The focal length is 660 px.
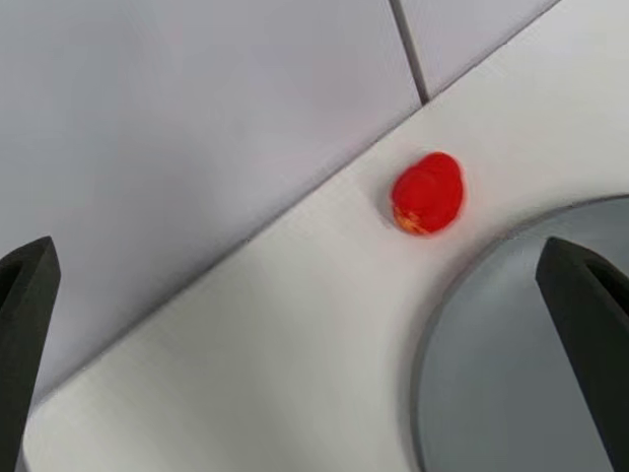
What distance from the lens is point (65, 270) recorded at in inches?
15.85

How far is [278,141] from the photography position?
42.1 centimetres

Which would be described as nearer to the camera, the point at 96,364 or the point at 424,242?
the point at 424,242

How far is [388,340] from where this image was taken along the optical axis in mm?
402

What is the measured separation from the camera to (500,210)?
0.414m

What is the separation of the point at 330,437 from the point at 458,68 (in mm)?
260

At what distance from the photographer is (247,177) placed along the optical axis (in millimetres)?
429

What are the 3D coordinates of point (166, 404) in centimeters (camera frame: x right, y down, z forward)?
(-10.1, 11.5, 43.2)

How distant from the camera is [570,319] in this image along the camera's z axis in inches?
4.53

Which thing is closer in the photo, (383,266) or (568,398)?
(568,398)

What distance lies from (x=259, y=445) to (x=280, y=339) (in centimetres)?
6.9

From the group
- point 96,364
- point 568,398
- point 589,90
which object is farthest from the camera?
point 96,364

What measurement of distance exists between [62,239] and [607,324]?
0.343 m

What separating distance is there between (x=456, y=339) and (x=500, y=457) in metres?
0.067

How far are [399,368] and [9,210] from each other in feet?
0.794

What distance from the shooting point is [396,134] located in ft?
1.509

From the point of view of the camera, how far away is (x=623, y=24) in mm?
439

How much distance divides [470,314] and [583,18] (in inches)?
8.49

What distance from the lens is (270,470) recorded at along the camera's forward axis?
0.392 m

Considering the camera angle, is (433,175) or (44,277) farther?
(433,175)

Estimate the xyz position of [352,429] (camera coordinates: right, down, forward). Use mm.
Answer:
(22, 116, 386)

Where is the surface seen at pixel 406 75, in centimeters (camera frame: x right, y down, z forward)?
(5.8, -10.3, 44.0)

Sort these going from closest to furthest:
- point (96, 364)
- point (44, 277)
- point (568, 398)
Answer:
point (44, 277) < point (568, 398) < point (96, 364)
